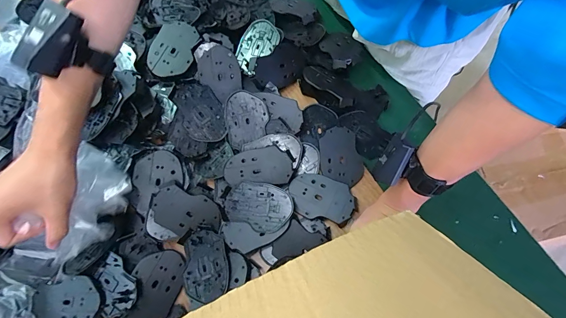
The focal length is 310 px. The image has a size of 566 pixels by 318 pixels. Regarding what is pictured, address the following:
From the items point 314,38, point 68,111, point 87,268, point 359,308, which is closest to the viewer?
point 359,308

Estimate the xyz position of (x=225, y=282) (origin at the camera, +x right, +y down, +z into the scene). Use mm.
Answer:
(-87, 189, 484)

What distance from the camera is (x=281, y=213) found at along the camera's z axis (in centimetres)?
49.6

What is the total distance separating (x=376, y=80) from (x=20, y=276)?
70.5cm

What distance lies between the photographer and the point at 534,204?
84.5cm

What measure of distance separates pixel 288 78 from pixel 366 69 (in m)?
0.17

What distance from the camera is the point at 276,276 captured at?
25.1 cm

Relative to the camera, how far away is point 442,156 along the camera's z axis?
350 millimetres

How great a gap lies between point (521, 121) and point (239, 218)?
0.40 m

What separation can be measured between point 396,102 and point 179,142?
41.4 centimetres

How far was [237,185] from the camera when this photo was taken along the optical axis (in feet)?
1.71

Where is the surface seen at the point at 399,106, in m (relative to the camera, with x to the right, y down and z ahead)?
(0.228, -0.102, 0.592)

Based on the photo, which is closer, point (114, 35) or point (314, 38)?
point (114, 35)

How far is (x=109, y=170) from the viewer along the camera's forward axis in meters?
0.42

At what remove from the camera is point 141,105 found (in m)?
0.53

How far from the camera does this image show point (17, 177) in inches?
14.04

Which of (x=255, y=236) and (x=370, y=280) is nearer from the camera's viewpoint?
(x=370, y=280)

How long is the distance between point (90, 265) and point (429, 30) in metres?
0.62

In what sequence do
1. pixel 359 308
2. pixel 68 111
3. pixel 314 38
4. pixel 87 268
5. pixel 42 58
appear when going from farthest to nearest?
pixel 314 38, pixel 87 268, pixel 68 111, pixel 42 58, pixel 359 308

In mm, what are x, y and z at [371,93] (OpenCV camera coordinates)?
(180, -133, 615)

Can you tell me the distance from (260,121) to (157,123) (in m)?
0.18

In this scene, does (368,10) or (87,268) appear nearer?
(368,10)

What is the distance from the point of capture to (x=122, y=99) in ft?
1.72
